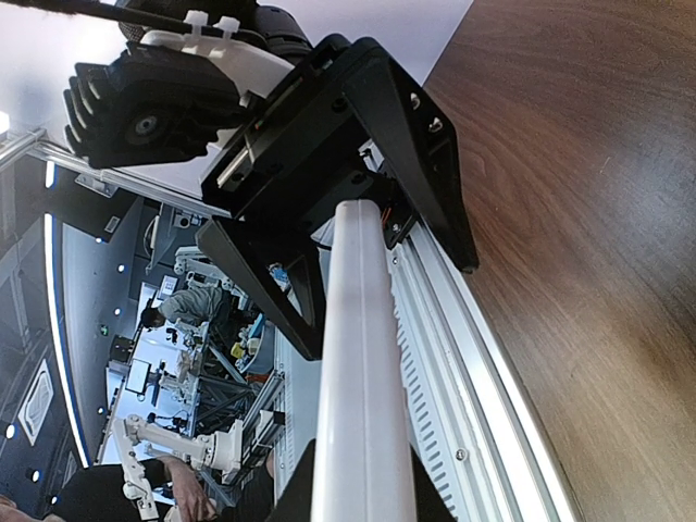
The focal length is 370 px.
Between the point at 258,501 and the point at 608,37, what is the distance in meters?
0.407

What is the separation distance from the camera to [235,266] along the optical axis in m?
0.153

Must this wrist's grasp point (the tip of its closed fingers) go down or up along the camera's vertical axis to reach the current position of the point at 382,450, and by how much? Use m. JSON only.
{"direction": "up", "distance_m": 0.024}

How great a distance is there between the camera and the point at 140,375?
2.961m

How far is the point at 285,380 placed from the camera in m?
0.763

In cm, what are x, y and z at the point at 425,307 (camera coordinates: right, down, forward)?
(8.0, 5.4, 40.1)

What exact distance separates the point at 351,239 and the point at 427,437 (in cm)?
28.5

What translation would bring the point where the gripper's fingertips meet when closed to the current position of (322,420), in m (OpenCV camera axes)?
(-0.007, -0.025, -0.030)

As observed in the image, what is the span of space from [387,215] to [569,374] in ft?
1.188

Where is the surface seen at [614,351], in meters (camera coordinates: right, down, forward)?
(0.168, 0.060, 0.190)

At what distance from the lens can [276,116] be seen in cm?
13.9

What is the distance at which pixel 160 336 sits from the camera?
136.22 inches

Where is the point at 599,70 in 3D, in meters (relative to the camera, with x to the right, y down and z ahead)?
(0.223, -0.170, 0.252)

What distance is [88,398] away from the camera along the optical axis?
4.032m

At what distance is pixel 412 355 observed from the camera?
1.279ft

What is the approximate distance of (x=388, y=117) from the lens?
4.51 inches

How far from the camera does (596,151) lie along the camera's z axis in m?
0.245

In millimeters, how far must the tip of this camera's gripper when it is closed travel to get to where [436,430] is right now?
257

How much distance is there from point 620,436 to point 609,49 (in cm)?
31.7

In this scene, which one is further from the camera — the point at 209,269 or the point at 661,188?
the point at 209,269

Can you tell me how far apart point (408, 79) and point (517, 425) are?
0.814 ft

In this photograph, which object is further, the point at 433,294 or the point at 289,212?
the point at 433,294

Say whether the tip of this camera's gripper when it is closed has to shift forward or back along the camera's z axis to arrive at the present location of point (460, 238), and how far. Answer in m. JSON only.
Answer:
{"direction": "forward", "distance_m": 0.022}

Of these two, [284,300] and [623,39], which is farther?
[623,39]

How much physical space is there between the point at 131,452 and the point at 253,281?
878mm

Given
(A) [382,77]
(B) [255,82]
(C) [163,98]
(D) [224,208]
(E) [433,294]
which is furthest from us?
(E) [433,294]

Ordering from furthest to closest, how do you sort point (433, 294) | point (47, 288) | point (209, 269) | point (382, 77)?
point (47, 288) > point (209, 269) > point (433, 294) > point (382, 77)
